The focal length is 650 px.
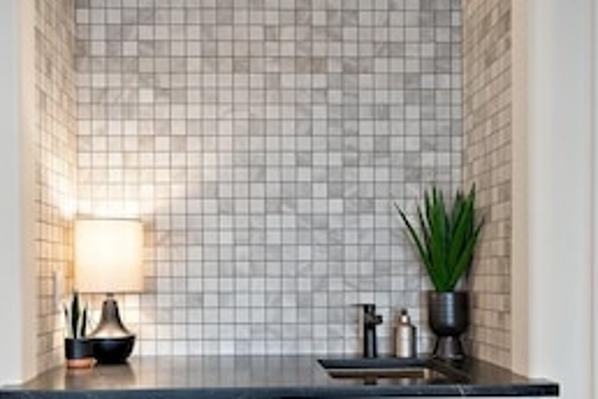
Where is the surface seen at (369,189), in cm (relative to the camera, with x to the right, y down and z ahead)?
(24, -3, 231)

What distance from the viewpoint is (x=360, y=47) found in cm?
236

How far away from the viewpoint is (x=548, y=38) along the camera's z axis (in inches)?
70.1

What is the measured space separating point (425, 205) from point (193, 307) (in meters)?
0.88

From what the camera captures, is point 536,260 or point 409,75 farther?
point 409,75

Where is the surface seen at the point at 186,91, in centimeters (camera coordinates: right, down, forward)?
(-39, -36, 227)

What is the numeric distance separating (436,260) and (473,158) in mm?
372

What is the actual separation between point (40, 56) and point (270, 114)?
78 centimetres

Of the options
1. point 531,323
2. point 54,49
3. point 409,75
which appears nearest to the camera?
point 531,323

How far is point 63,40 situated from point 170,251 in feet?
2.48

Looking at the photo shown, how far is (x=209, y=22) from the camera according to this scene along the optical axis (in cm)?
231

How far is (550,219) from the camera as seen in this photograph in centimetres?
172

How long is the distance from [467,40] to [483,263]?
2.56ft

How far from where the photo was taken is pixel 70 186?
213cm

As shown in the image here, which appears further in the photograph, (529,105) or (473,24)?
(473,24)

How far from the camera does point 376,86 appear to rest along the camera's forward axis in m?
2.35

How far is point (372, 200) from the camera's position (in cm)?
231

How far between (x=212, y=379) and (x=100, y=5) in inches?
53.4

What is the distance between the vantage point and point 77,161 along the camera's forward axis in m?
2.20

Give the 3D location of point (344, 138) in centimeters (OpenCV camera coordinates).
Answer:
(15, -20, 232)

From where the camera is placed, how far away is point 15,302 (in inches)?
62.4

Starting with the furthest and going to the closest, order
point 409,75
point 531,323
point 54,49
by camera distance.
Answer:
point 409,75 → point 54,49 → point 531,323

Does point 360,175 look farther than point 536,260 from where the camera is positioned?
Yes
